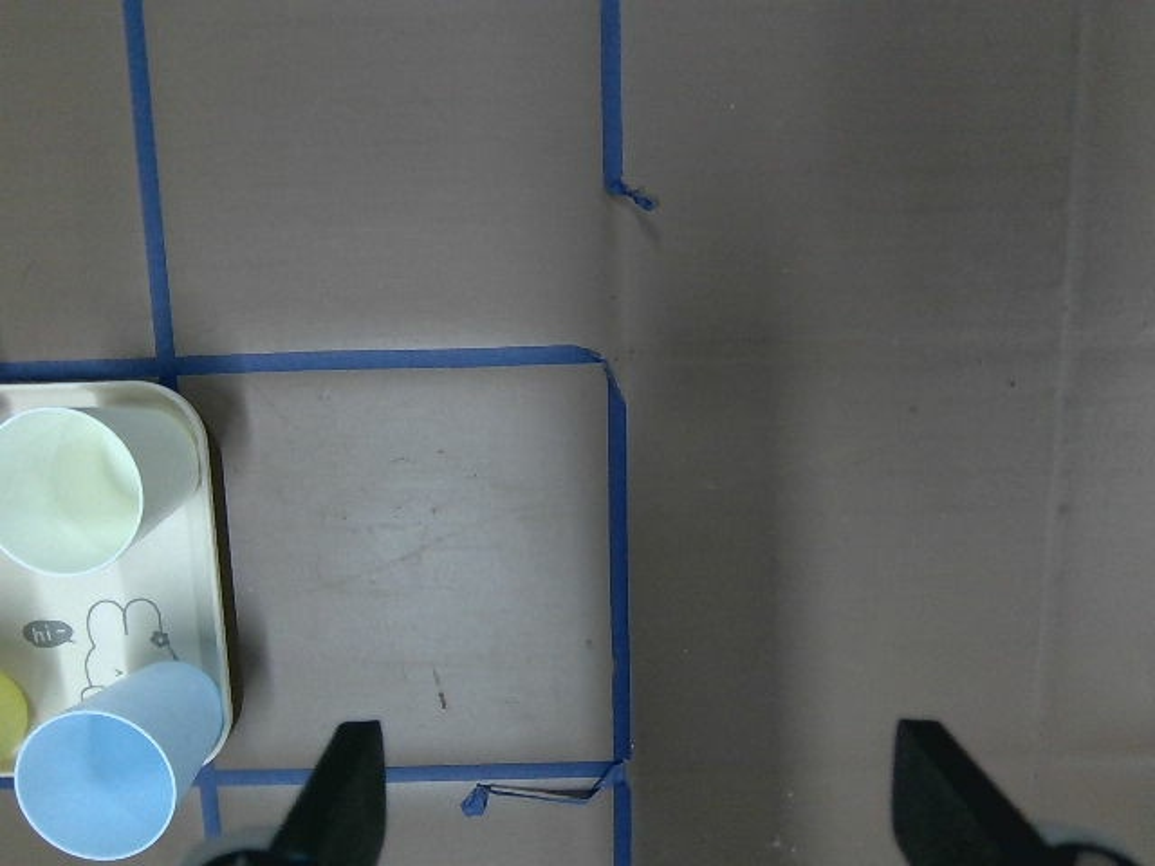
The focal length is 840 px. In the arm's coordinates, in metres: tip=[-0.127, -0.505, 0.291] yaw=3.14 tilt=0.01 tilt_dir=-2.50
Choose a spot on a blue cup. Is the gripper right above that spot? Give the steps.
Blue cup: pixel (101, 791)
Going straight down, the gripper lands at: (604, 483)
Gap right in the image ≈ -0.265 m
Gap up in the image ≈ -0.149 m
Image right, in the arm's axes = (cos(yaw), sin(yaw)) = (cos(3.14), sin(3.14)) = (-1.000, 0.002)
Image up, in the arm's axes = (-sin(yaw), cos(yaw)) = (-0.002, -1.000)
Move = gap right × image right + gap up × image up = -0.265 × (-1.000, 0.002) + (-0.149) × (-0.002, -1.000) = (0.265, 0.148) m
Goal = tip + move = (-0.127, -0.505) + (0.265, 0.148) = (0.138, -0.357) m
Length of the move = √(0.265² + 0.148²) = 0.304 m
Lined up (within 0.02 m)? 0.304 ≥ 0.02, so no
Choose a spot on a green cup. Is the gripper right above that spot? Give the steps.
Green cup: pixel (67, 491)
Going straight down, the gripper lands at: (604, 483)
Gap right in the image ≈ -0.288 m
Gap up in the image ≈ 0.004 m
Image right, in the arm's axes = (cos(yaw), sin(yaw)) = (cos(3.14), sin(3.14)) = (-1.000, 0.002)
Image up, in the arm's axes = (-sin(yaw), cos(yaw)) = (-0.002, -1.000)
Move = gap right × image right + gap up × image up = -0.288 × (-1.000, 0.002) + 0.004 × (-0.002, -1.000) = (0.288, -0.005) m
Goal = tip + move = (-0.127, -0.505) + (0.288, -0.005) = (0.161, -0.510) m
Length of the move = √(0.288² + (-0.005)²) = 0.288 m
Lined up (within 0.02 m)? 0.288 ≥ 0.02, so no
